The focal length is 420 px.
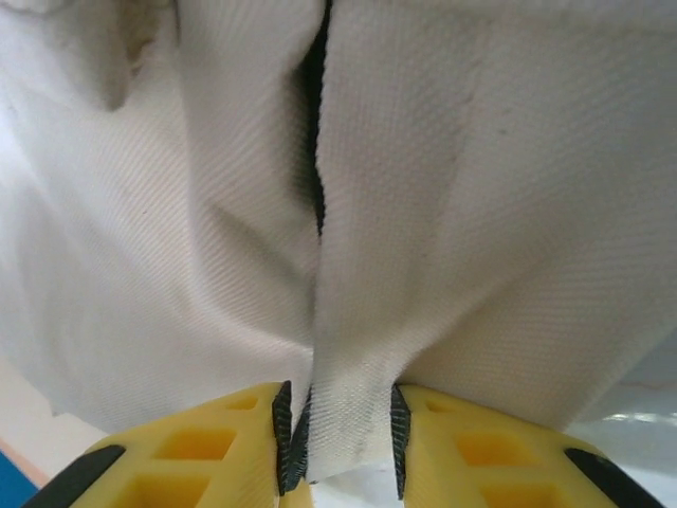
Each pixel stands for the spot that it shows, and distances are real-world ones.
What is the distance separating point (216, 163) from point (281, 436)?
0.053m

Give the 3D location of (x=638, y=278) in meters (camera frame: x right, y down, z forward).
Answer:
(0.041, 0.003, 0.055)

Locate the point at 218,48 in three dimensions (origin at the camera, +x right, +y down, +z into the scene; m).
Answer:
(-0.018, -0.031, 0.062)

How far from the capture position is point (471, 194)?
5.7 centimetres

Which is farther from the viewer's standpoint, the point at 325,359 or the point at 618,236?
the point at 325,359

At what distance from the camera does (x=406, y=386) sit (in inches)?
3.43

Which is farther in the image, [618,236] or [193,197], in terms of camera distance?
[193,197]

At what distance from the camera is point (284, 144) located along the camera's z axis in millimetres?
62

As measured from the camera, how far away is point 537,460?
0.201 ft

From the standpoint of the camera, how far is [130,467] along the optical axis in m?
0.059

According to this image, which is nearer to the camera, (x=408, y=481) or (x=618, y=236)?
(x=618, y=236)

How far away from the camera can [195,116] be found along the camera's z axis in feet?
0.231

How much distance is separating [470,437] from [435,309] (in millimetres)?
23

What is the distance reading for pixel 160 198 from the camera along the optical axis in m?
0.088

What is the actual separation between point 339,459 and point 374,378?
0.027 meters

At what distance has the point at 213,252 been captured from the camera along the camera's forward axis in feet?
0.255
